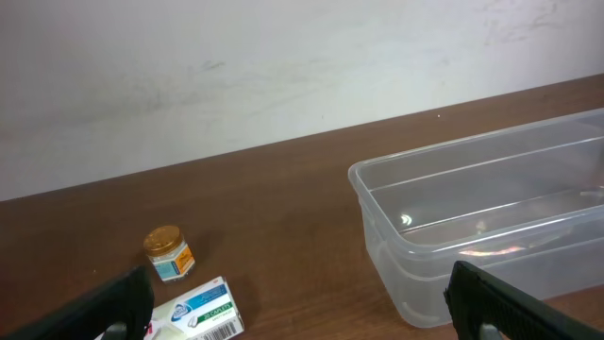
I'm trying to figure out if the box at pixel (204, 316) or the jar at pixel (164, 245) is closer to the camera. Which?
box
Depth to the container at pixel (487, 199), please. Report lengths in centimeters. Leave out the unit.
34.8
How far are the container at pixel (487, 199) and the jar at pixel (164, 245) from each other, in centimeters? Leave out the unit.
35.7
